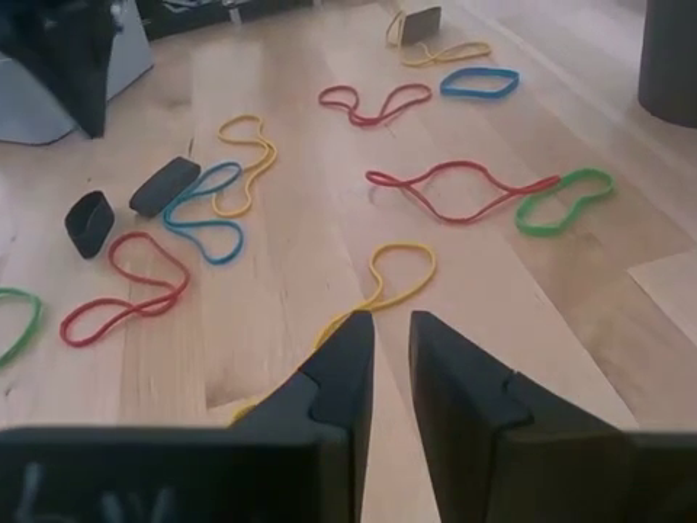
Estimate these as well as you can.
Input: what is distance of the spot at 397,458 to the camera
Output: 20.5 cm
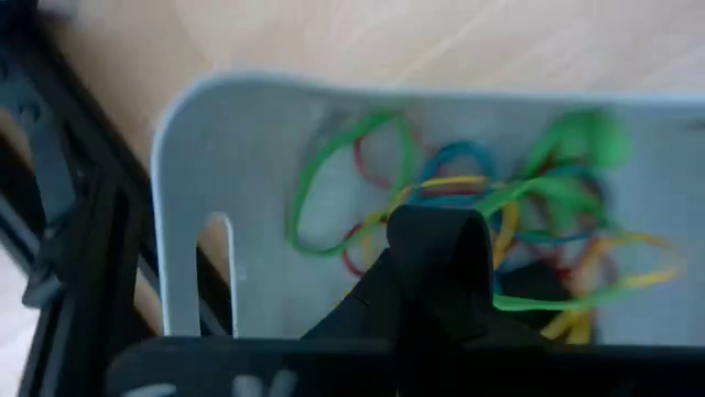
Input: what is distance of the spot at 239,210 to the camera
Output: 12.1 cm
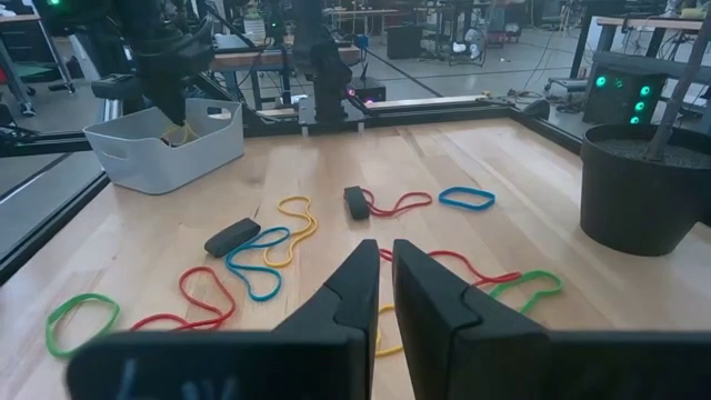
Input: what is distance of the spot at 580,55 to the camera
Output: 369.6 cm
